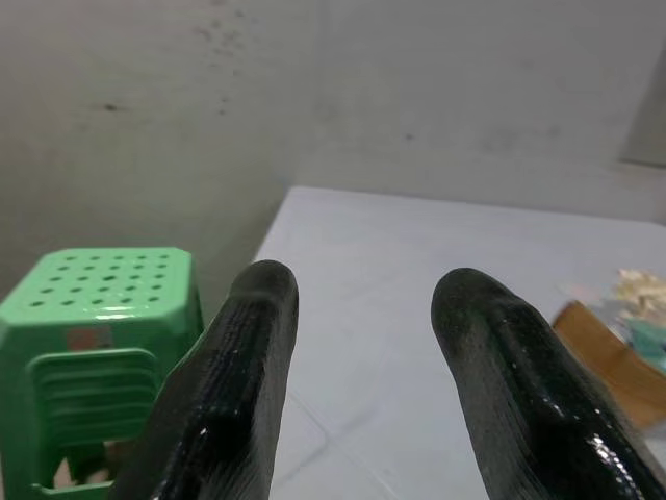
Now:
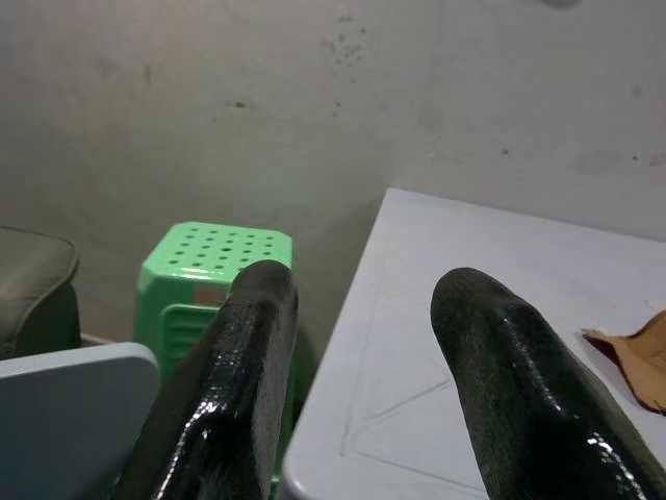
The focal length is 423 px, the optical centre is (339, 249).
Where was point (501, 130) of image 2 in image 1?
[401, 116]
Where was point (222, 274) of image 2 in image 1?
[100, 310]
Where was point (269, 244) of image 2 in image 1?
[162, 264]
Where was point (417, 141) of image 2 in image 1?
[316, 134]
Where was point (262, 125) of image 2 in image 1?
[140, 130]
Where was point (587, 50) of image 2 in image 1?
[477, 27]
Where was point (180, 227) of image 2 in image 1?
[51, 258]
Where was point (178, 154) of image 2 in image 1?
[45, 171]
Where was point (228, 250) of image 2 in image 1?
[111, 279]
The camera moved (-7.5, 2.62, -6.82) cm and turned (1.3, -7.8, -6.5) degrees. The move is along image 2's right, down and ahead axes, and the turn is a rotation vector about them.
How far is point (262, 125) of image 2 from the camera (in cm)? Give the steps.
Same point in image 1: (140, 130)
Lens distortion: small
Corrected for the turn = (140, 130) rotated by (-1.3, 7.8, 6.5) degrees = (220, 129)
Parallax in x = 220 - 262 = -42 px
Pixels from centre = 220 - 339 = -119 px
Depth = (focal length * move right - pixels from centre * move ahead) / parallax = (423 * (-7.5) - (-119) * (-6.82)) / (-42) = (-3172.5 - 811.58) / (-42) = -3984.08 / (-42) = 94.9 cm
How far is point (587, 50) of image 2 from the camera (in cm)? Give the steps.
Same point in image 1: (477, 27)
Lens distortion: small
Corrected for the turn = (477, 27) rotated by (-1.3, 7.8, 6.5) degrees = (568, 47)
Parallax in x = 568 - 587 = -19 px
Pixels from centre = 568 - 339 = 229 px
Depth = (focal length * move right - pixels from centre * move ahead) / parallax = (423 * (-7.5) - 229 * (-6.82)) / (-19) = (-3172.5 - (-1561.78)) / (-19) = -1610.72 / (-19) = 84.8 cm
